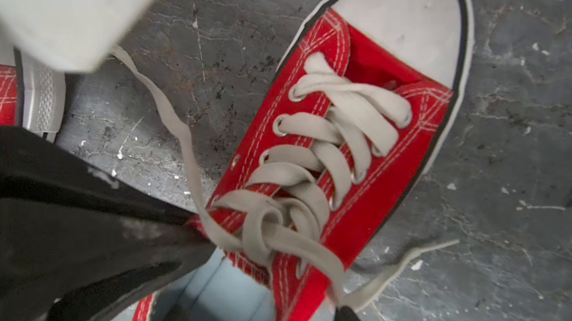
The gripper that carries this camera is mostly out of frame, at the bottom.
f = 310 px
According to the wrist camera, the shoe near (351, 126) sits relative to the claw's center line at 33 mm up.
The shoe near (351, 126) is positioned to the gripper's right.
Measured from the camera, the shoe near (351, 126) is 134 mm away.
